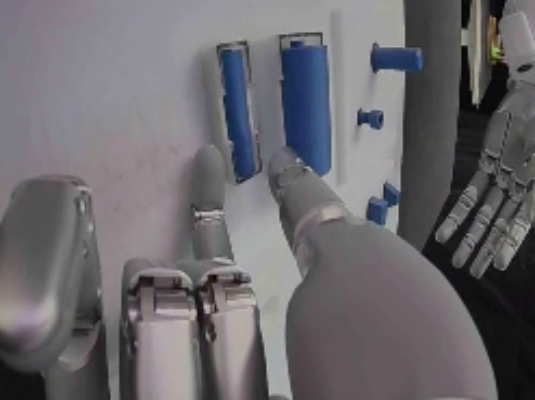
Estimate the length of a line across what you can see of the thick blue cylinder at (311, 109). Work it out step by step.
Physical size ≈ 2.5 cm
Edge pixels: (284, 109), (328, 109)
Size in pixels = 328 - 284 = 44 px
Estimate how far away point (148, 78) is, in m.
0.117
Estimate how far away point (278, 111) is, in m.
0.159
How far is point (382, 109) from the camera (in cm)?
27.3
